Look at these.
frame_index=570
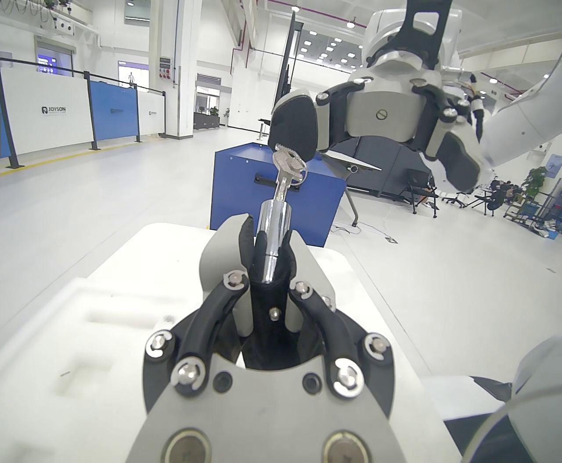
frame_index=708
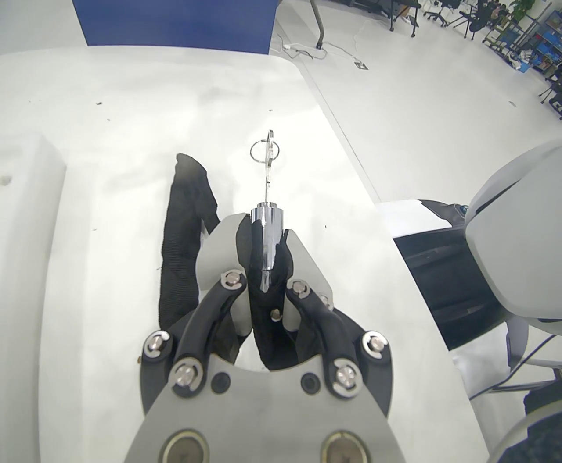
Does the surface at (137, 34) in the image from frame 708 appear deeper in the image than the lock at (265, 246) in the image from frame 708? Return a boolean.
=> true
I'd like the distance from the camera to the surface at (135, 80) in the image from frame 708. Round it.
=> ~0.3 m
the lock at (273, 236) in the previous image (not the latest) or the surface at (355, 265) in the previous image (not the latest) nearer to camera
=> the lock at (273, 236) in the previous image (not the latest)
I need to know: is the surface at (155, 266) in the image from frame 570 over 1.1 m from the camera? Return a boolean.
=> false
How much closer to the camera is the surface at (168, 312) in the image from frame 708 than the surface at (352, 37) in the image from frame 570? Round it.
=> 4.9 m
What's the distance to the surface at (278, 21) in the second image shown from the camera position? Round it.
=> ~2.2 m
